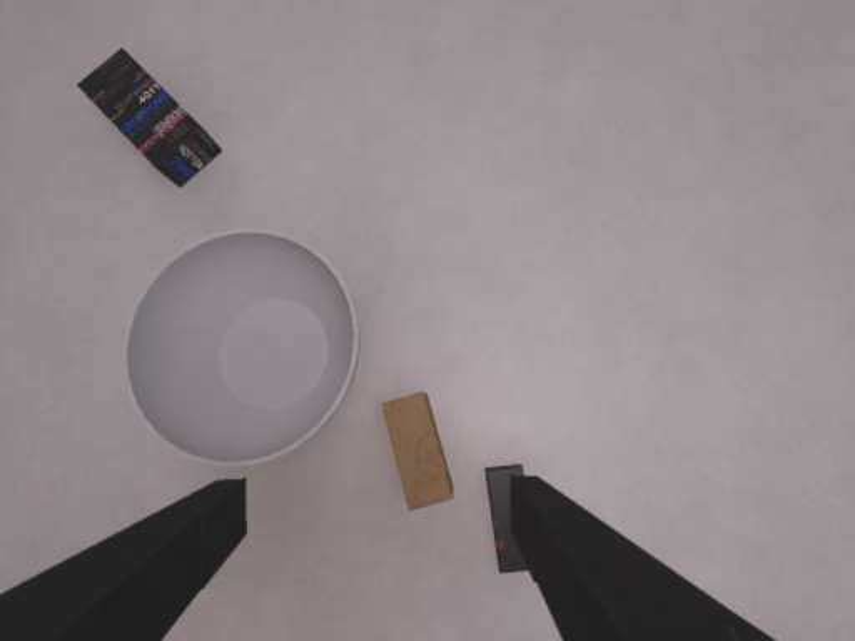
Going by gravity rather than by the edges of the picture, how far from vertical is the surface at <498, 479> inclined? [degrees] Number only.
89
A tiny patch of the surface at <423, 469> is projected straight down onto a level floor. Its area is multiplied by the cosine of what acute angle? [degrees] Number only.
0
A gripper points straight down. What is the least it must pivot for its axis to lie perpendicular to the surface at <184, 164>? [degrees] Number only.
90
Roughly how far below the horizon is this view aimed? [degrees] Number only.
78
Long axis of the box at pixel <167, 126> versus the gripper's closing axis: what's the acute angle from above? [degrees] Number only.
46
